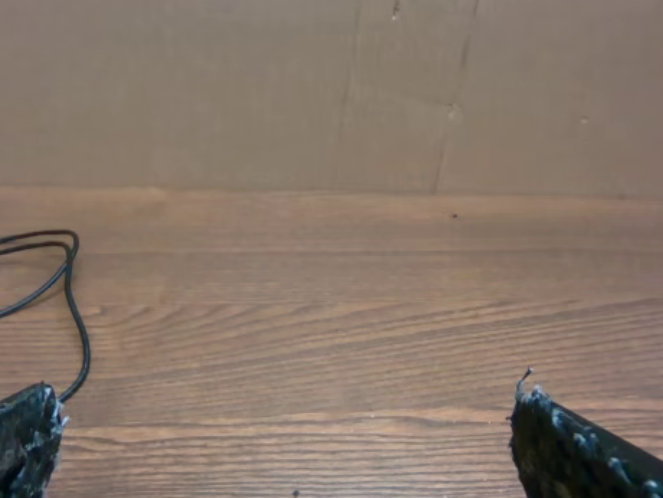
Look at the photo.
Point [296, 356] has a depth from the camera of 35.3 centimeters.
The range from the camera to the brown cardboard wall located at [407, 89] is 60.0 centimeters.
The straight-line distance between the brown cardboard wall located at [407, 89] and point [206, 396] is 45.5 centimeters.
The distance from the camera to point [481, 79] comes out to 61.3 centimeters.
